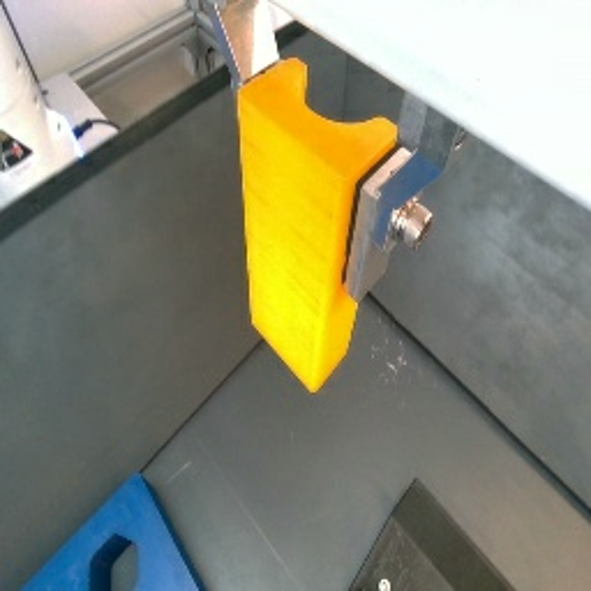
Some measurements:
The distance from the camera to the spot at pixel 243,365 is 44 cm.
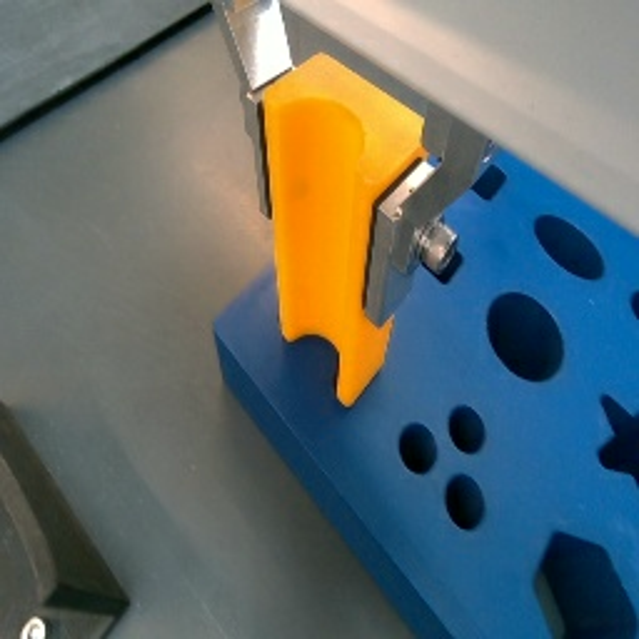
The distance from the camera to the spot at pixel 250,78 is 13 cm.
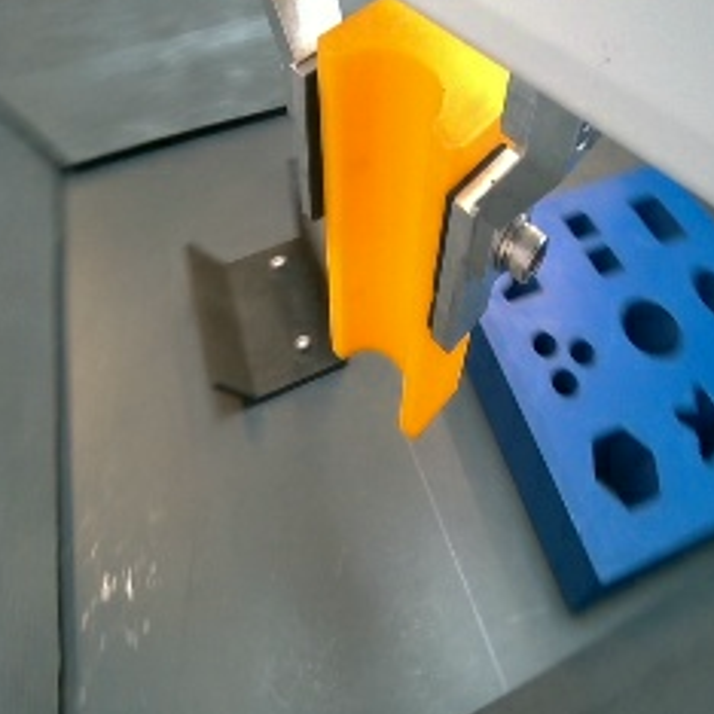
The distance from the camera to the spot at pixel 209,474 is 35 cm.
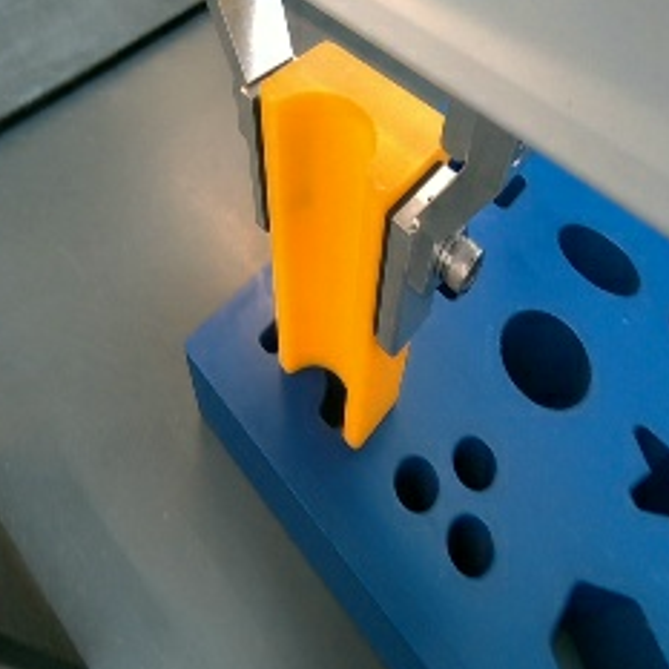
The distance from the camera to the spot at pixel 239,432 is 20 cm.
